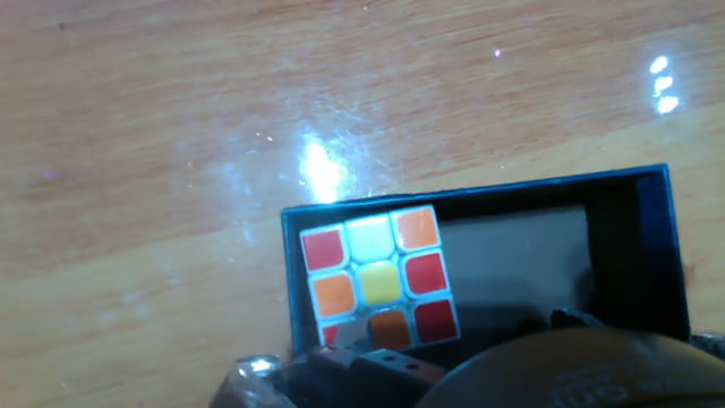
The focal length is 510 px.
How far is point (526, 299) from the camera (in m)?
0.265
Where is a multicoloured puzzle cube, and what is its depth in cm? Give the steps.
Pixel: (374, 255)
Opposite edges: (312, 297), (445, 271)
Span in pixels = √((445 − 312)² + (297 − 271)²) = 136 px
True span ≈ 5.3 cm
Depth = focal length × true span ÷ span in pixels = 510 × 5.3 ÷ 136 = 19.9 cm
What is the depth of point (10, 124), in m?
0.260
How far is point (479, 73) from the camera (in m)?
0.274
